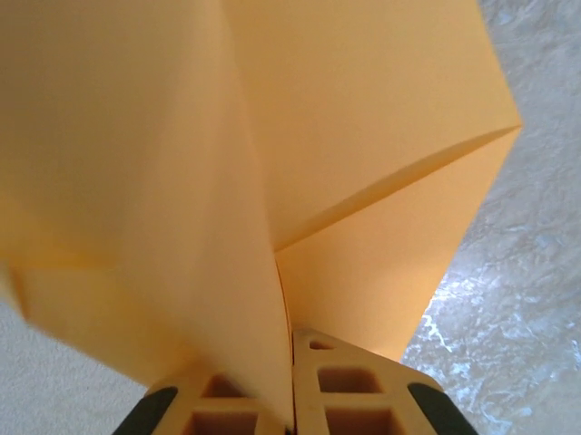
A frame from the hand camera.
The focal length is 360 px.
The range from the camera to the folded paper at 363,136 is 8.2 centimetres.
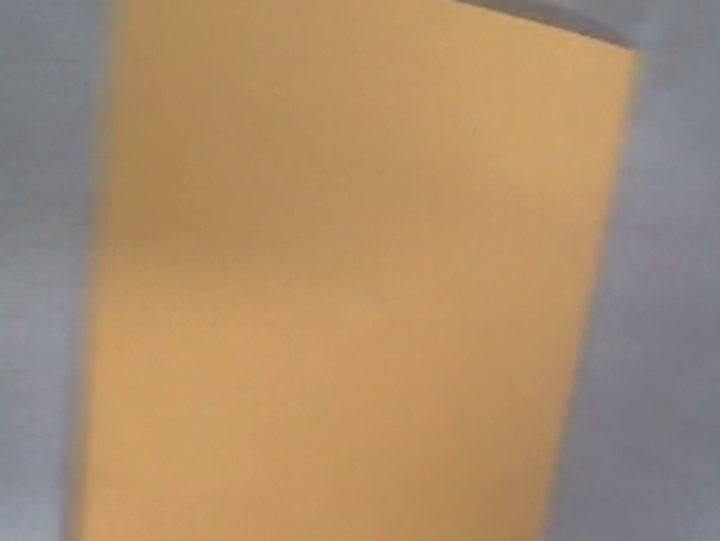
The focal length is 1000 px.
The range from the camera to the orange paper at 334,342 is 14.4 centimetres.
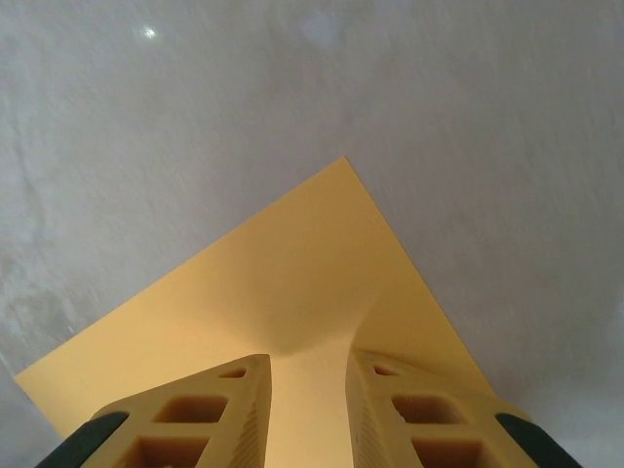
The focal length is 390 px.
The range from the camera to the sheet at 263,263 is 9.2 centimetres.
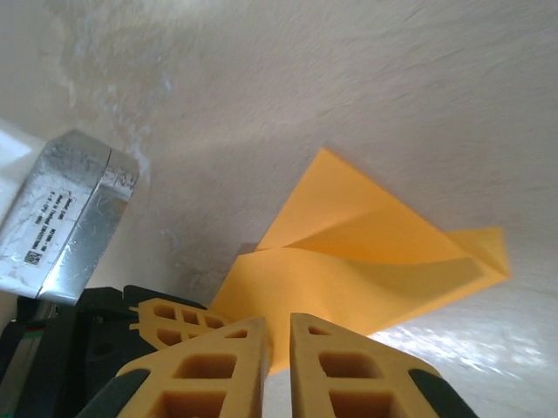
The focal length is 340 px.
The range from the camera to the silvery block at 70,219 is 9.0 centimetres.
